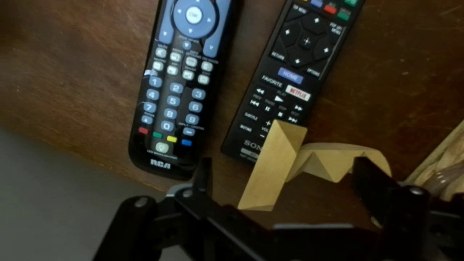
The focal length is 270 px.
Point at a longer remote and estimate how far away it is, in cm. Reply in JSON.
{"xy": [316, 21], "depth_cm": 16.3}
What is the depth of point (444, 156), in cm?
18.6
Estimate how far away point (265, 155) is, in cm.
15.9
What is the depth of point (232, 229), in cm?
8.6
